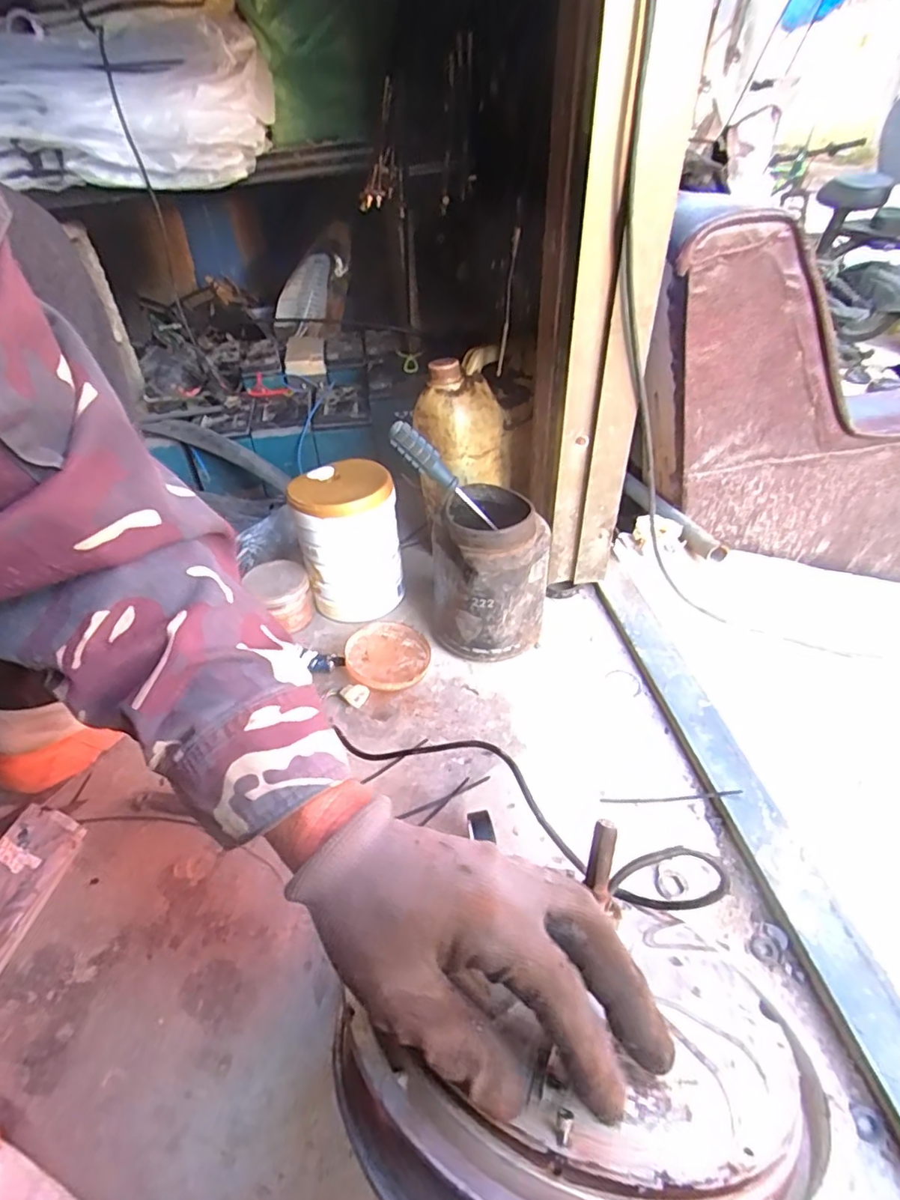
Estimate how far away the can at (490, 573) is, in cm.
67.9
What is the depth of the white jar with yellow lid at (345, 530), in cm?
74.5
